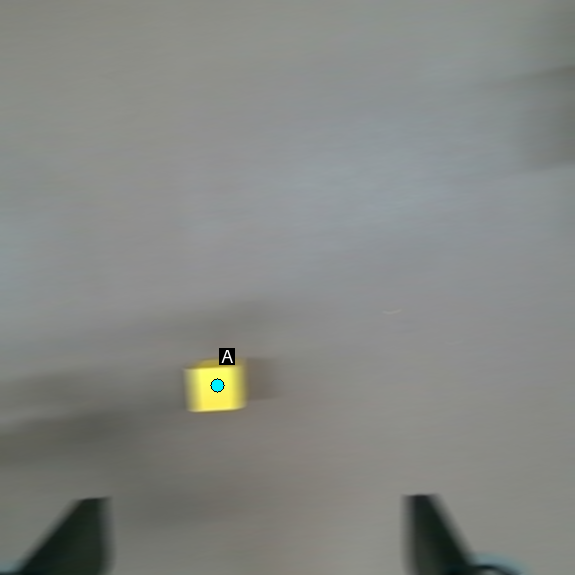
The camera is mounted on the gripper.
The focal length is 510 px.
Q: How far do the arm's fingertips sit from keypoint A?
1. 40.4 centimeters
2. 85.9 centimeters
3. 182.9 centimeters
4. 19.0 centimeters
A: 1. 40.4 centimeters
